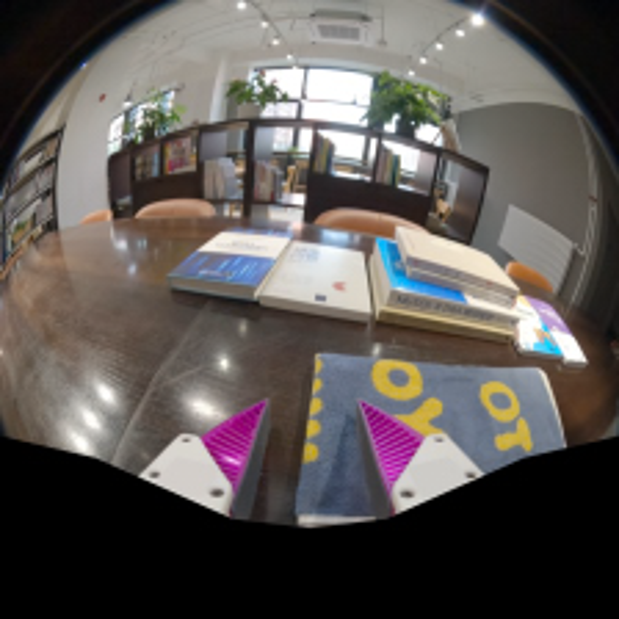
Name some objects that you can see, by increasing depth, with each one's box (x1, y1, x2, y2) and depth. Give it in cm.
1. gray towel: [296, 354, 564, 517], 17.3 cm
2. blue and white book: [376, 238, 520, 329], 30.0 cm
3. cream book: [368, 254, 514, 343], 31.3 cm
4. white book: [395, 227, 520, 298], 32.5 cm
5. blue and white book: [169, 229, 293, 301], 35.6 cm
6. white book: [260, 240, 373, 323], 36.1 cm
7. orange chair: [315, 207, 428, 238], 69.1 cm
8. orange chair: [135, 199, 216, 218], 72.4 cm
9. dark wooden bookshelf: [108, 119, 489, 243], 123.0 cm

